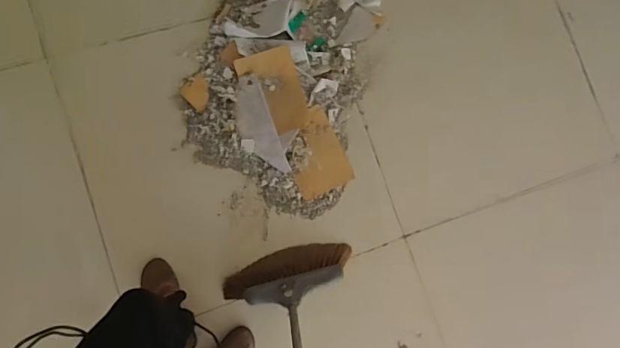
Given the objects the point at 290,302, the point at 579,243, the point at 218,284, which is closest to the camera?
the point at 290,302

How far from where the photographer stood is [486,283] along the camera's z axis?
135.7 cm

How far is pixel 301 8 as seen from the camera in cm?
134.2

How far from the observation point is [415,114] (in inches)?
53.46

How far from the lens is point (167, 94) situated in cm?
133.1

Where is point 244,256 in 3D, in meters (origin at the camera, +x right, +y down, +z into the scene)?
(-0.188, 0.238, 1.274)

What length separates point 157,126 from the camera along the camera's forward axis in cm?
130.9

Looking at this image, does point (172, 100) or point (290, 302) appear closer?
point (290, 302)

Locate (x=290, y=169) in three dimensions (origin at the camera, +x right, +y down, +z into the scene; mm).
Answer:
(-58, -12, 1295)

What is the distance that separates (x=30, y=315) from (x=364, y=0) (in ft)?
4.193

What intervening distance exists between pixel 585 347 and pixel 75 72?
5.827ft

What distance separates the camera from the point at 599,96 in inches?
59.27

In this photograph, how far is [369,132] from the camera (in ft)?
4.494

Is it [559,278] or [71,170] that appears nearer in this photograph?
[71,170]

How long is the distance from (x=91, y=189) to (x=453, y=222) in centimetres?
105.9

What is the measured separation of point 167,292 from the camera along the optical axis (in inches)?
43.45

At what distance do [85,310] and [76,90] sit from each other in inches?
24.45

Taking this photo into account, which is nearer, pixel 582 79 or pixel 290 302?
pixel 290 302

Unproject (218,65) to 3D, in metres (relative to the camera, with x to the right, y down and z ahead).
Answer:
(-0.273, -0.325, 1.330)

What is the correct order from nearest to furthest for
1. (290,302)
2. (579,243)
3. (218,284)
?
(290,302) → (218,284) → (579,243)

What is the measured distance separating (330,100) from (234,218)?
451 mm

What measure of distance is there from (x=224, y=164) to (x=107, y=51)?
1.586 feet

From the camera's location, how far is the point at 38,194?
1.157m
